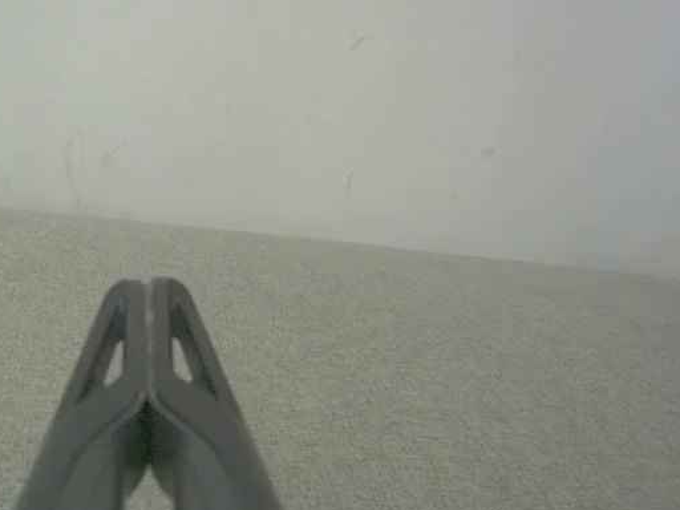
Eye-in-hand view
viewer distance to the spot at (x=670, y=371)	425 millimeters
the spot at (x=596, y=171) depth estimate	709 millimeters
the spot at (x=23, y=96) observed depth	509 millimeters
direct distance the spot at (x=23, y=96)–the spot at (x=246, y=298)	301 millimeters
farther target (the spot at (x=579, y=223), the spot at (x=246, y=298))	the spot at (x=579, y=223)
